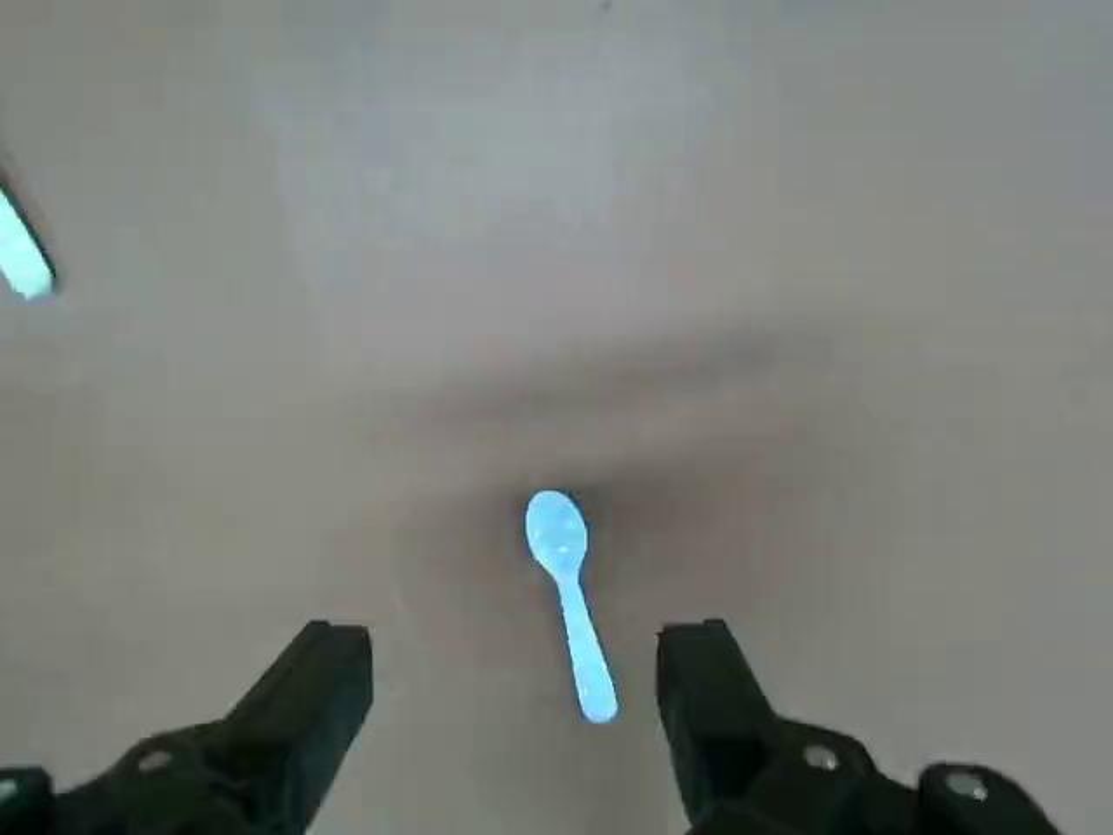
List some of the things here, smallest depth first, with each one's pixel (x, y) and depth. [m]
turquoise plastic object: [23, 263]; 0.344 m
turquoise plastic object: [557, 540]; 0.385 m

